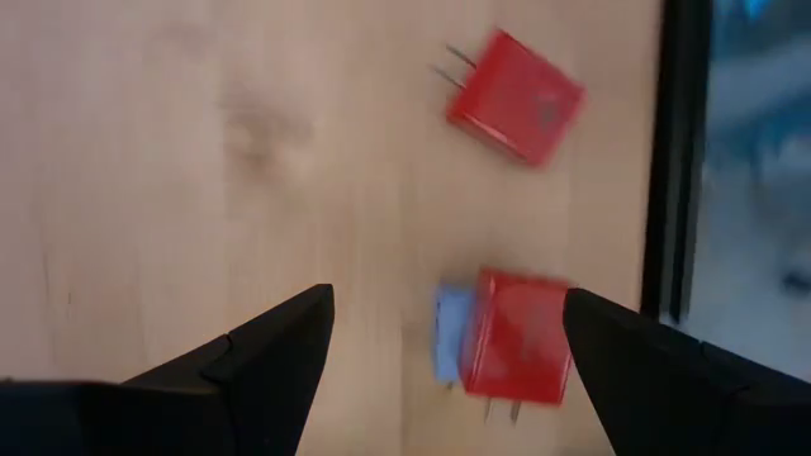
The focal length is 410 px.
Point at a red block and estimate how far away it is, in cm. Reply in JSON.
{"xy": [516, 356], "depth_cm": 18.4}
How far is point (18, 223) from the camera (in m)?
0.209
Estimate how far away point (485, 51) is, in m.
0.193
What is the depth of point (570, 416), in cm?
24.8
